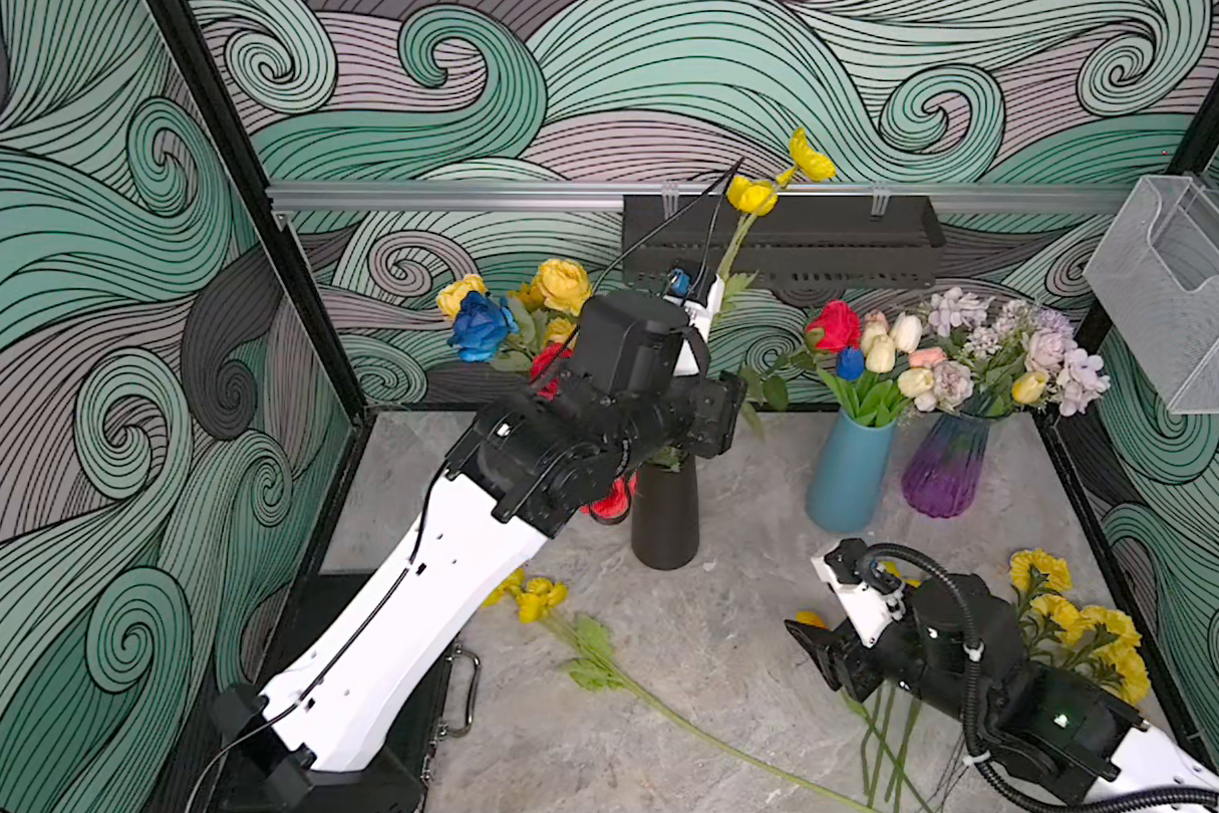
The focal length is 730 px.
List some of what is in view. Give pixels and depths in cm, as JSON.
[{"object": "black vase", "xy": [664, 524], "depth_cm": 101.2}, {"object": "teal ceramic vase", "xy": [850, 466], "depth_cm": 96.6}, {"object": "black corner frame post", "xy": [1079, 353], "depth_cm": 88.0}, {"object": "pink lilac flower bunch", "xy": [1000, 352], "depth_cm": 90.6}, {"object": "black left corner post", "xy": [307, 305], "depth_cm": 108.7}]
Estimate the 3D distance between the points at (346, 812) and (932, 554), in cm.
84.1
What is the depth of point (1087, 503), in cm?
117.6
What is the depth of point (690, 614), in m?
0.989
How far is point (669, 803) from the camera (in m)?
0.830
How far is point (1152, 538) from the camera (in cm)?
103.1
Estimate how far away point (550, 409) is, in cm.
47.6
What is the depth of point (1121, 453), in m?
1.101
